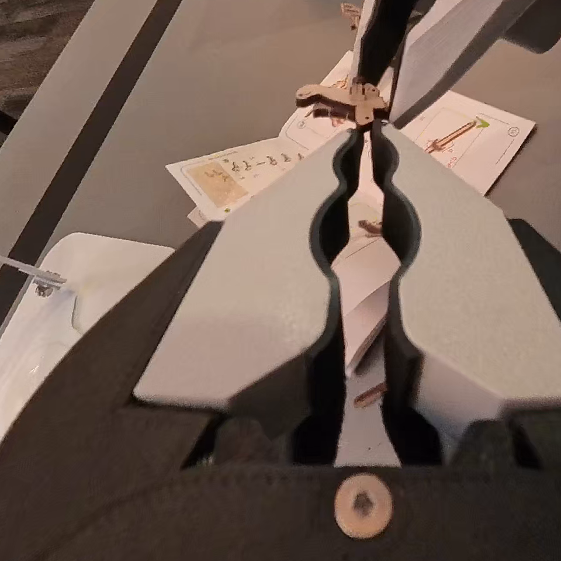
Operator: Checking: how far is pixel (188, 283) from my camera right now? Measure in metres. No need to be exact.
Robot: 0.09 m
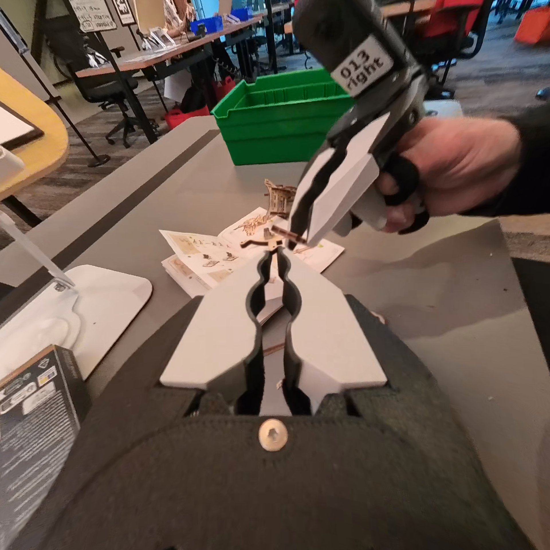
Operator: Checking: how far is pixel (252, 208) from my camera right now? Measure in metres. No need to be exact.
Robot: 0.38 m
